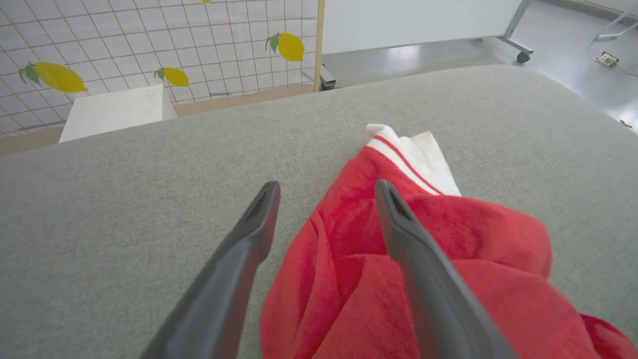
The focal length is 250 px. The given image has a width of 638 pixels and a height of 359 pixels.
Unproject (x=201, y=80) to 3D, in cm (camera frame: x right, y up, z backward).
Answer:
(-34.3, 26.6, -72.3)

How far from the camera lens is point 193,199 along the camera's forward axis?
198 mm

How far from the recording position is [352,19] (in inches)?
37.36

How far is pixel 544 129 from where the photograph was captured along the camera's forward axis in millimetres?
306

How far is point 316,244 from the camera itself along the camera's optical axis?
0.166m

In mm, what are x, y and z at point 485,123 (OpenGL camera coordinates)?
(208, 58, -301)

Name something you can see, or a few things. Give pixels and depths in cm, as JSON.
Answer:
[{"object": "tiled partition", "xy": [149, 39], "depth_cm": 59.8}]

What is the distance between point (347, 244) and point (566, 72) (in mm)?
1708

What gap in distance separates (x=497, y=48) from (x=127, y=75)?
1779mm

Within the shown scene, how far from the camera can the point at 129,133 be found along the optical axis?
0.258m

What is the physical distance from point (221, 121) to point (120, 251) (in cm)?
15.9

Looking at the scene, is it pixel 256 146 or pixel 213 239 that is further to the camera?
pixel 256 146

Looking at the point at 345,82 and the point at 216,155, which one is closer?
the point at 216,155

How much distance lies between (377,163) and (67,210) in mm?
249

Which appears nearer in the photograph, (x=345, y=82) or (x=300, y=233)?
(x=300, y=233)

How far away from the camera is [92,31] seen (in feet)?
1.765

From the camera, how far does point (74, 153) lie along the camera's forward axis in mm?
233

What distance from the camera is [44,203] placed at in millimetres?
189
